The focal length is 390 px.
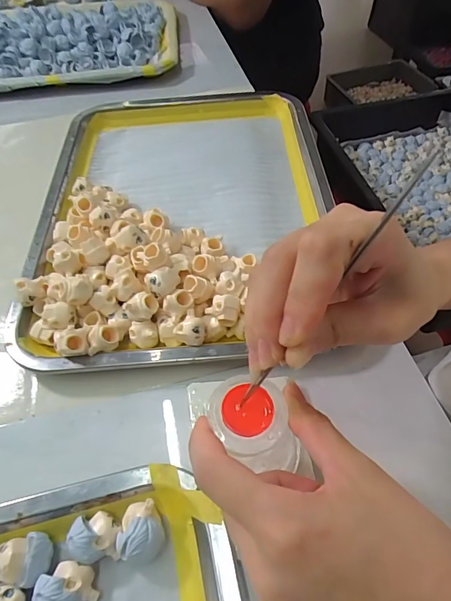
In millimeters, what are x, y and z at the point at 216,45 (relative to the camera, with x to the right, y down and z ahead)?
(-16, -450, 702)

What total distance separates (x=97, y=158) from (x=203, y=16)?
1.543ft

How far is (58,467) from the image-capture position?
25.1cm

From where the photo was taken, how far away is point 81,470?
24.8 cm

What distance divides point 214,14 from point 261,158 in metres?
0.503

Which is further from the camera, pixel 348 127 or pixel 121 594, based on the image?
pixel 348 127

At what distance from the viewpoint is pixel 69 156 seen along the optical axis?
43.4cm

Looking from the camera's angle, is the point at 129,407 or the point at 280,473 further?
the point at 129,407

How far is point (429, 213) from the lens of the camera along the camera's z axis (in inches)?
24.77

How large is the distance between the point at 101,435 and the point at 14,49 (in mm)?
606

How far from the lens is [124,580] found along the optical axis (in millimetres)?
209

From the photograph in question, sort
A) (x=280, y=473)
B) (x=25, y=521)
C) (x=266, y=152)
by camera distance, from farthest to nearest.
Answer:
(x=266, y=152) → (x=25, y=521) → (x=280, y=473)

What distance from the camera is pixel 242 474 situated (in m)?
0.157

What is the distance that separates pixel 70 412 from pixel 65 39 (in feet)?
1.906

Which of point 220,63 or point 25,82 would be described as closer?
point 25,82

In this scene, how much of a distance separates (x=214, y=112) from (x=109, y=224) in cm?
22.8

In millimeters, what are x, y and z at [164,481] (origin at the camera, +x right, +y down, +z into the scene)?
(-34, 103, 224)

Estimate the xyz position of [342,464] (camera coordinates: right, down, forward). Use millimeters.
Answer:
(50, 70, 168)

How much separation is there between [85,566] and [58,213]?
0.959 feet

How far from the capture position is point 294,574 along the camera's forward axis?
0.137 metres

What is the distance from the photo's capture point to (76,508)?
22.0cm

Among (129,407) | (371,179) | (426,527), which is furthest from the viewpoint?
(371,179)

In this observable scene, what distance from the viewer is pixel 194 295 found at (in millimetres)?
282
